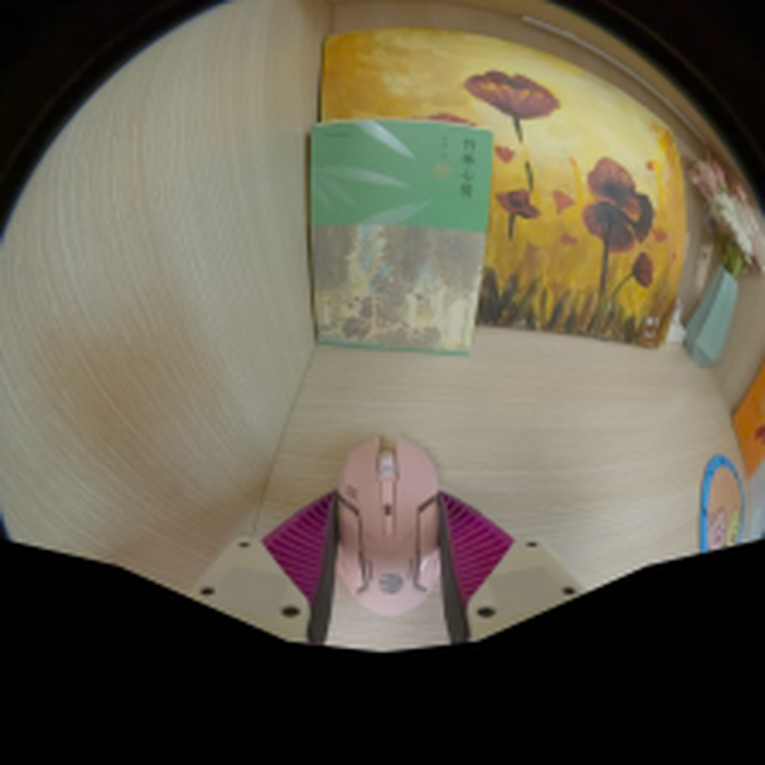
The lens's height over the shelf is 208 mm.
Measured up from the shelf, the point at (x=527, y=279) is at 69 mm.
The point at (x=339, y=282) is 73 mm above the shelf.
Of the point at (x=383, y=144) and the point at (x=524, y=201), the point at (x=383, y=144) is higher.
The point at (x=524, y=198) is 159 mm above the shelf.
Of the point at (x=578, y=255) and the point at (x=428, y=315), the point at (x=578, y=255) is higher.
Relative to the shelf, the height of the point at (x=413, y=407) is 0 mm.
